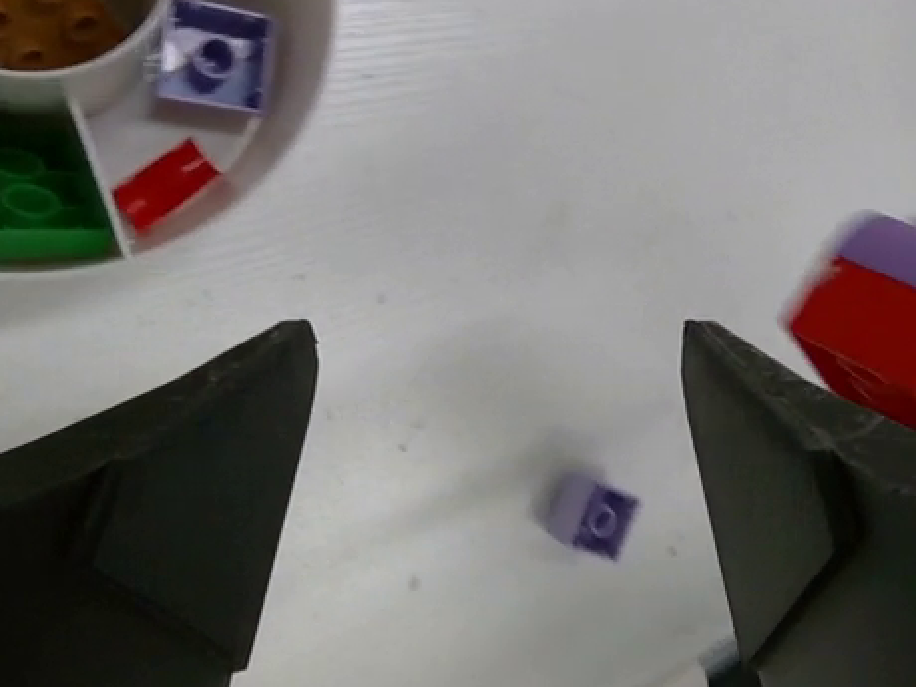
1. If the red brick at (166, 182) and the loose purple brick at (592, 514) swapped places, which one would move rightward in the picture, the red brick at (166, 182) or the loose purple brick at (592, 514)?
the red brick
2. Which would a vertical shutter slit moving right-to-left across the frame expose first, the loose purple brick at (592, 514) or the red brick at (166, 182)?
the loose purple brick
